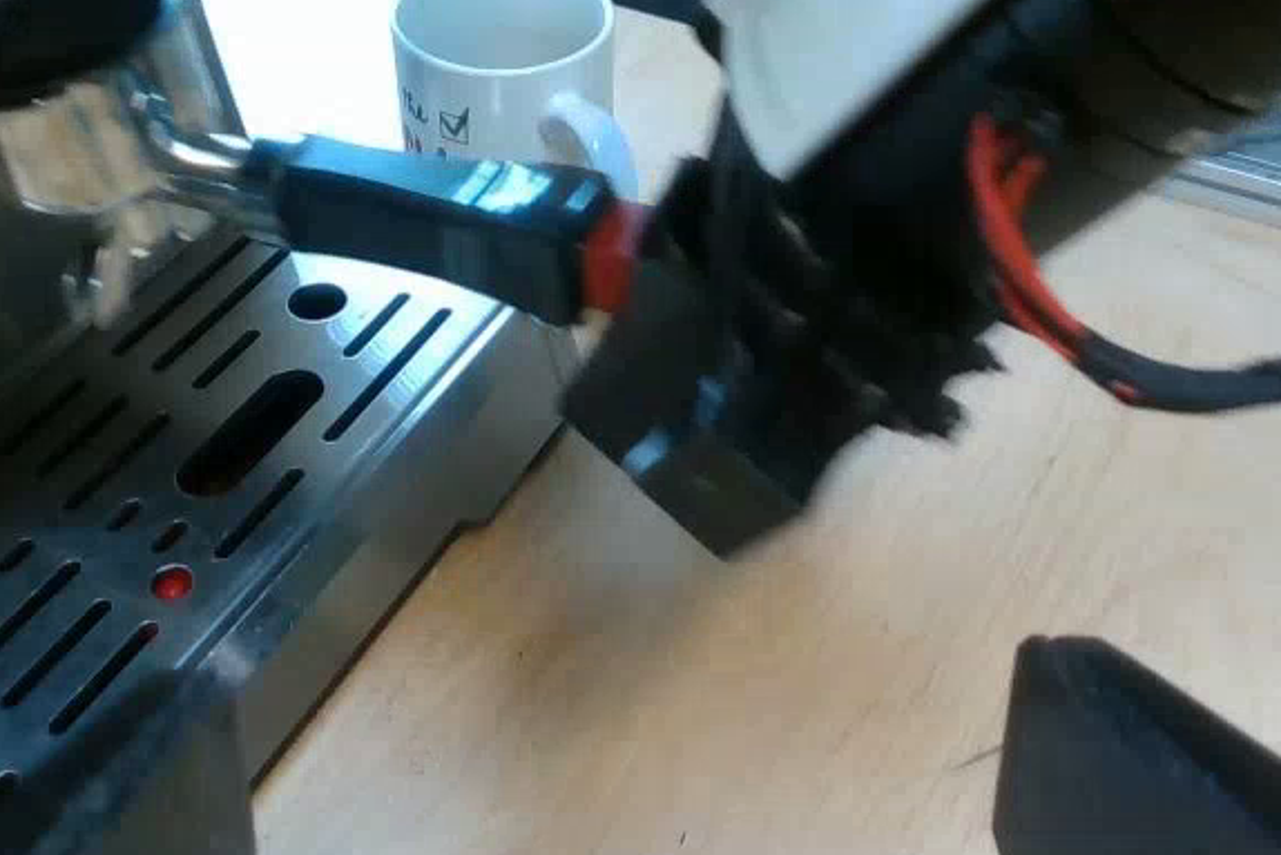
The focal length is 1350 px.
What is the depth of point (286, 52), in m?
0.649
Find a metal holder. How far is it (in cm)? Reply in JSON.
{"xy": [76, 141], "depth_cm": 29.8}
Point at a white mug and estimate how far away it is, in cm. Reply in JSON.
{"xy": [501, 50], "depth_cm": 53.3}
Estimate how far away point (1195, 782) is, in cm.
8.8
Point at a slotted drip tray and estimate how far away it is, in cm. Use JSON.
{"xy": [188, 510], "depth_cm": 37.4}
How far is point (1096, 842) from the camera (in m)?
0.100
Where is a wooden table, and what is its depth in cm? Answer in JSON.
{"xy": [746, 711], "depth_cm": 39.7}
